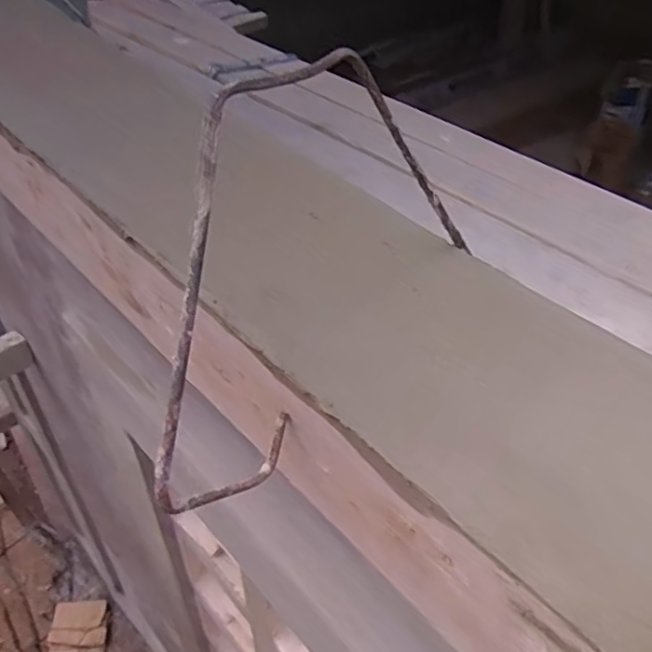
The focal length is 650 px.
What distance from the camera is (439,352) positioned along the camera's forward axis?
1.051ft

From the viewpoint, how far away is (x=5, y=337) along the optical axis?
97.5cm

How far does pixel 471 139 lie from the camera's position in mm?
1151

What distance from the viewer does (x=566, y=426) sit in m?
0.29

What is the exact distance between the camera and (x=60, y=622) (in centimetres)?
181.3

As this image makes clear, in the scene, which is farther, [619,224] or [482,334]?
[619,224]

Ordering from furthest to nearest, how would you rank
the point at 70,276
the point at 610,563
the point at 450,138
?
the point at 450,138
the point at 70,276
the point at 610,563

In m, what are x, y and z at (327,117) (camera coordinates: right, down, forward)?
(0.003, -0.378, 1.173)

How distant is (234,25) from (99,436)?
41.28 inches

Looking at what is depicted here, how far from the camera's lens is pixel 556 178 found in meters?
1.08

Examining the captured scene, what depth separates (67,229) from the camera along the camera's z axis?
1.717 ft

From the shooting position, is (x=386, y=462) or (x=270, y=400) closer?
(x=386, y=462)

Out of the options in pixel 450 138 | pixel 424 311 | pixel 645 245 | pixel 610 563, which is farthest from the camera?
pixel 450 138

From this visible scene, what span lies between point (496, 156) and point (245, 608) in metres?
0.82

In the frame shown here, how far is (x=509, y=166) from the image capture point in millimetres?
1084

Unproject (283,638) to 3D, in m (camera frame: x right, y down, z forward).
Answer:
(-0.046, 0.338, 0.697)

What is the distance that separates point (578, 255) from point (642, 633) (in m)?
0.75

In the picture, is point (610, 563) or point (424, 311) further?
point (424, 311)

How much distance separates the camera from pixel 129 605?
5.788ft

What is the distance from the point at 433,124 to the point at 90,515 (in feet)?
4.08

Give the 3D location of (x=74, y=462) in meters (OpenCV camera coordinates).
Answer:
(-0.567, 0.307, 1.453)

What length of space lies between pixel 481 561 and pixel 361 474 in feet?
0.21

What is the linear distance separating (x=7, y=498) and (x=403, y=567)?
1.97 metres
